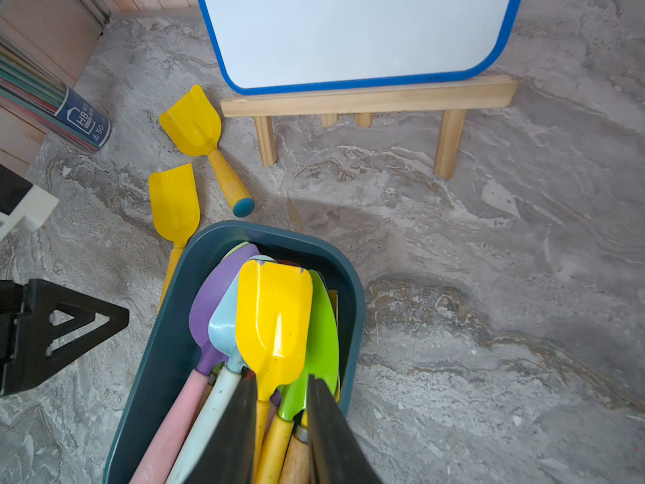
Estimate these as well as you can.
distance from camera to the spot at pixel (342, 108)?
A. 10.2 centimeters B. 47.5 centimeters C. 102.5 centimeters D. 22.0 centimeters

D

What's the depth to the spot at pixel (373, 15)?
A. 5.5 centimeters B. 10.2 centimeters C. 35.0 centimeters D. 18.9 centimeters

D

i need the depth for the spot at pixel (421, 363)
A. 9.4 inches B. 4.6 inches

A

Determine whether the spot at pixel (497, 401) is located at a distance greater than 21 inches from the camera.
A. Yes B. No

B

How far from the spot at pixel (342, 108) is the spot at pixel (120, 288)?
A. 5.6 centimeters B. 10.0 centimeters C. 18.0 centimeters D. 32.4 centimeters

D

